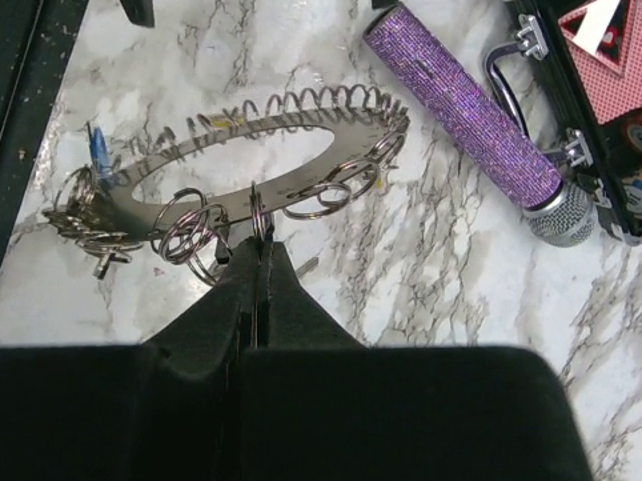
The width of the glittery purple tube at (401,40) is 3.6 centimetres.
